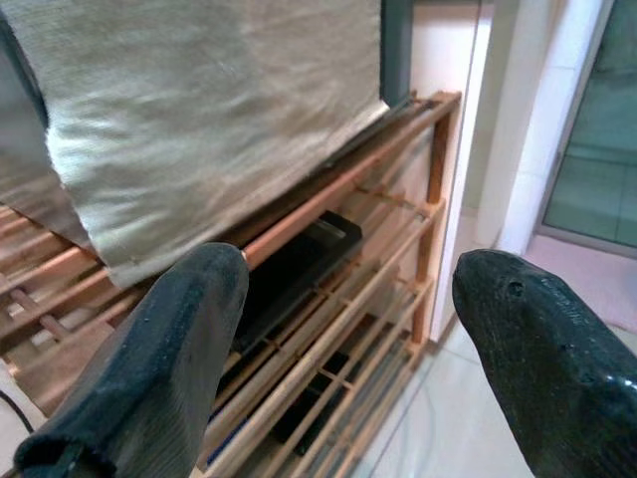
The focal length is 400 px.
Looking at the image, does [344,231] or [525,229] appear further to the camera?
[525,229]

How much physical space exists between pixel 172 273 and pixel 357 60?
1.164 ft

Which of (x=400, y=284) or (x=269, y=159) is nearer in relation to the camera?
(x=269, y=159)

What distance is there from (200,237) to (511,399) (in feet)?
0.76

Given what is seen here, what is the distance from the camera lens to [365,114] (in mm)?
418

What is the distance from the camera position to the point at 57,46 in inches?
7.54

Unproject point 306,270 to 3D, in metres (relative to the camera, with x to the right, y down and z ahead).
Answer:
(-0.018, 0.046, 0.520)

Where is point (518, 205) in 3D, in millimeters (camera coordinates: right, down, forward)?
(574, -84, 1162)

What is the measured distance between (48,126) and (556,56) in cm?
108.1

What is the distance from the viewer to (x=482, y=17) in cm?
53.8

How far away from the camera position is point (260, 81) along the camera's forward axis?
284mm

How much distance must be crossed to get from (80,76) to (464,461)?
34.53 inches

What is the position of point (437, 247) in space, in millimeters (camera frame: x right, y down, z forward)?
(224, 24, 767)

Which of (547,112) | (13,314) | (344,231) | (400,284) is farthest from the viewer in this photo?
(547,112)

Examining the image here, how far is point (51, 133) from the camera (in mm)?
209

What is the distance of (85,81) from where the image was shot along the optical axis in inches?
7.95

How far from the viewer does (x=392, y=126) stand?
489mm

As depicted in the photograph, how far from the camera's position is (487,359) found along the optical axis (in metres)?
0.09

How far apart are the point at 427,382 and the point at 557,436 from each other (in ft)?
3.02

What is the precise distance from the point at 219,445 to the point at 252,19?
36.2 centimetres

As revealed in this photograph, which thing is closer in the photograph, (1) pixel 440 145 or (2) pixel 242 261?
(2) pixel 242 261

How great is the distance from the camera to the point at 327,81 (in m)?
0.35

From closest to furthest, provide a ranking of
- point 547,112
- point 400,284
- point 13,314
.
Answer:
point 13,314 < point 400,284 < point 547,112
